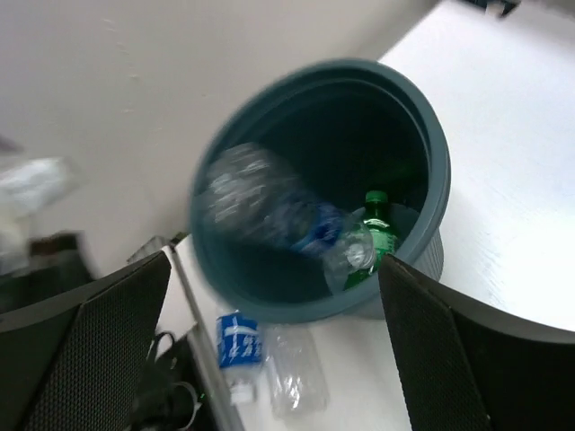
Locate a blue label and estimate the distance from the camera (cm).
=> (322, 228), 37.8 cm
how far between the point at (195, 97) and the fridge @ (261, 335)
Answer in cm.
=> no fridge in this image
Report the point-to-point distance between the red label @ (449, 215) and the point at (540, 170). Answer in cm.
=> no red label in this image
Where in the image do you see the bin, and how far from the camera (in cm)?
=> (433, 135), 24.1 cm
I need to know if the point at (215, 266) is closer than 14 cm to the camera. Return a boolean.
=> false
